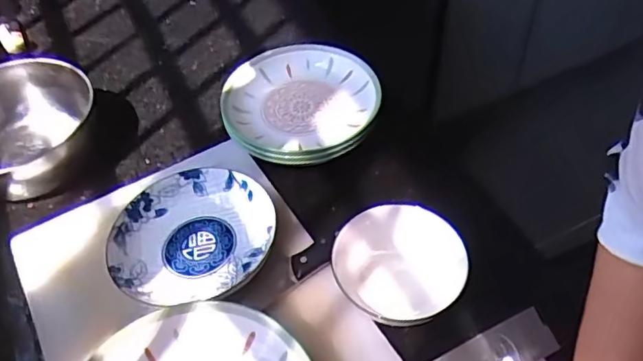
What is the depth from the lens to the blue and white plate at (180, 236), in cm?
60.5
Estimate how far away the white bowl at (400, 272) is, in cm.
55.4
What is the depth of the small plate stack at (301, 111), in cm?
74.1
